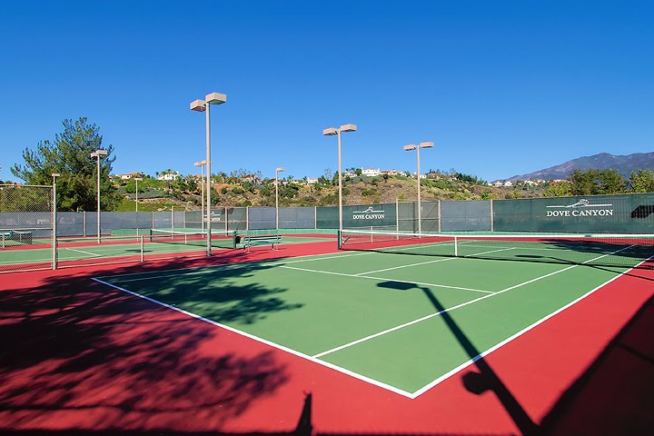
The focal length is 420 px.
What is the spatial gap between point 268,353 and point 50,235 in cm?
3904

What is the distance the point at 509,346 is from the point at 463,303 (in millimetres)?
2600

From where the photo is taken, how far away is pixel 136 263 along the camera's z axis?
1614cm

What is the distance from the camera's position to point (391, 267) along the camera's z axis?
1430cm

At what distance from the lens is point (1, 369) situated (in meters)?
5.10

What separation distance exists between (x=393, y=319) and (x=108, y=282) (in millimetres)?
8510

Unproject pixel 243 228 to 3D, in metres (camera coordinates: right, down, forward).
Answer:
(-7.66, 0.96, 38.12)

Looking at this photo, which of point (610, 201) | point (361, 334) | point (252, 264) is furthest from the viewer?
point (610, 201)

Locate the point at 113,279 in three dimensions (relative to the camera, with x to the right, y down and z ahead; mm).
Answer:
(-6398, 1832, 12331)

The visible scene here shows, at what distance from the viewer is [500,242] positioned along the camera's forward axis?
2600 centimetres

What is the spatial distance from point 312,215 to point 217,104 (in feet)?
77.7

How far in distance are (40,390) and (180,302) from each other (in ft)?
15.1

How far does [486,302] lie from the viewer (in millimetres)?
8715

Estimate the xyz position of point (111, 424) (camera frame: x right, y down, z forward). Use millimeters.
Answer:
(-1964, 1876, 3779)

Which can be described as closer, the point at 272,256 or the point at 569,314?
the point at 569,314

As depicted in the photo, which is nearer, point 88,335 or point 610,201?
point 88,335

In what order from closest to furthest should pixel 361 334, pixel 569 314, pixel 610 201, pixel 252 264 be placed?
pixel 361 334 < pixel 569 314 < pixel 252 264 < pixel 610 201

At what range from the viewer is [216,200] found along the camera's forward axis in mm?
71556

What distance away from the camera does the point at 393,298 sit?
9.07 m

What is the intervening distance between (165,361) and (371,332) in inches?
118

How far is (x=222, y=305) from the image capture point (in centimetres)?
867

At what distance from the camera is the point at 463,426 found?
380cm

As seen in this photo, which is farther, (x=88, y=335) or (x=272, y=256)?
(x=272, y=256)
